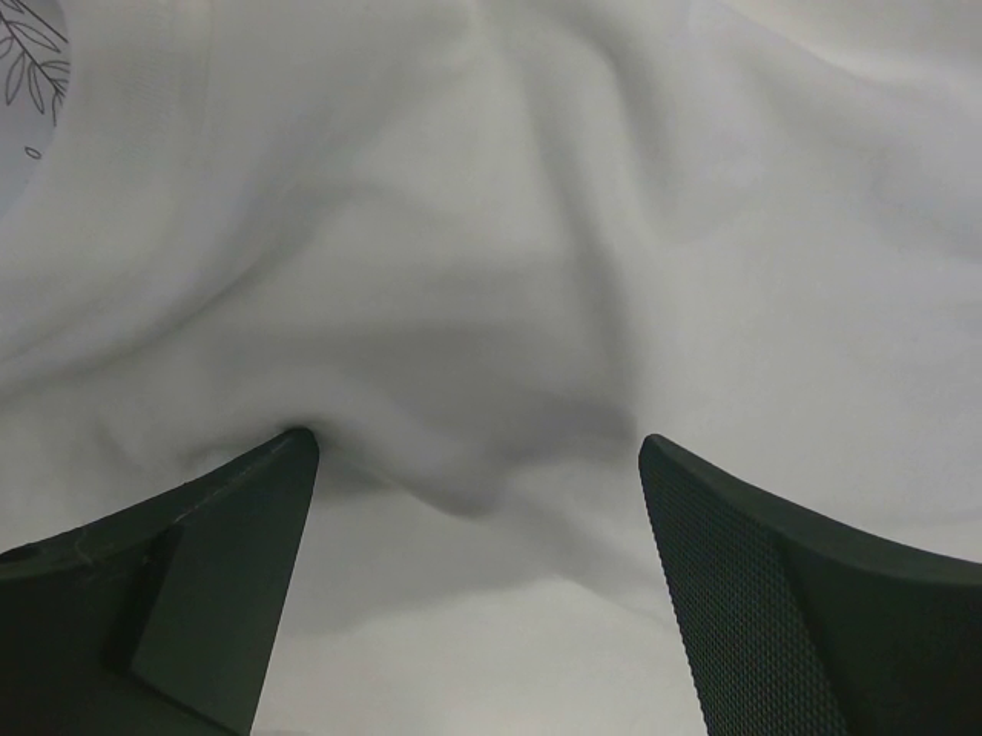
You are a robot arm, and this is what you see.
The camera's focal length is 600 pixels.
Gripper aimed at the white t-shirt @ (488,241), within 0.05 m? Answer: yes
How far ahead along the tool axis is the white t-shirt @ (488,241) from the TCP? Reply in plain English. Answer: Projected onto the approach axis, the distance from the fingertips to the white t-shirt @ (488,241) comes to 33 mm.
